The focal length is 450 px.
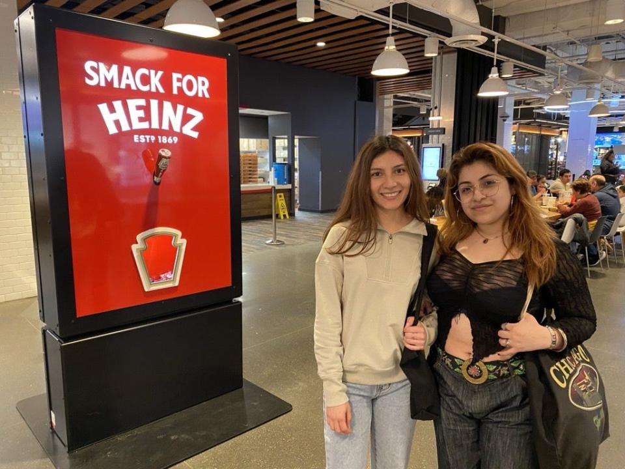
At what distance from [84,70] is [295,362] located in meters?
2.38

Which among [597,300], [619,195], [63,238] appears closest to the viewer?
[63,238]

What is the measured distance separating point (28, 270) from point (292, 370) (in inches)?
138

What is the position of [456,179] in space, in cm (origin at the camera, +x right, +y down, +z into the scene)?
(45, -17, 143)

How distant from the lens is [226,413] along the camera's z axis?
2711 mm

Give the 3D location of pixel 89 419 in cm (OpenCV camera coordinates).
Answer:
(-116, 96, 236)

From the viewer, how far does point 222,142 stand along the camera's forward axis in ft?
8.87

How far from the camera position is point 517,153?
24.7m

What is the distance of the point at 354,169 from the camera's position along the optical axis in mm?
1443

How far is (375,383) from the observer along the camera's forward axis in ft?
4.57

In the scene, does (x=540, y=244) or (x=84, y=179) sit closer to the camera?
(x=540, y=244)

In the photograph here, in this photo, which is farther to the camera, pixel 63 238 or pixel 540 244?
pixel 63 238

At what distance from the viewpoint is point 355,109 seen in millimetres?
12922

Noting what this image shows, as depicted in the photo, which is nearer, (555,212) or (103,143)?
(103,143)

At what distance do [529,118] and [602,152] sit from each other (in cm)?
893

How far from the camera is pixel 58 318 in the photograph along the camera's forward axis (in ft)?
7.23

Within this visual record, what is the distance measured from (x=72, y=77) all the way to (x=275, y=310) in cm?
305

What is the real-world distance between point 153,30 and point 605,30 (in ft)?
32.2

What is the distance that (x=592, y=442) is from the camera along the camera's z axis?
119 centimetres

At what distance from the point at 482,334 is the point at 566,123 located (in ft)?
95.6

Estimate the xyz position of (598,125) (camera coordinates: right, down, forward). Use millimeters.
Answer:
(17445, -6649, 27656)

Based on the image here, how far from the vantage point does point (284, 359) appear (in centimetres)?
351

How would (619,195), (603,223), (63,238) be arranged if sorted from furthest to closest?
(619,195) → (603,223) → (63,238)
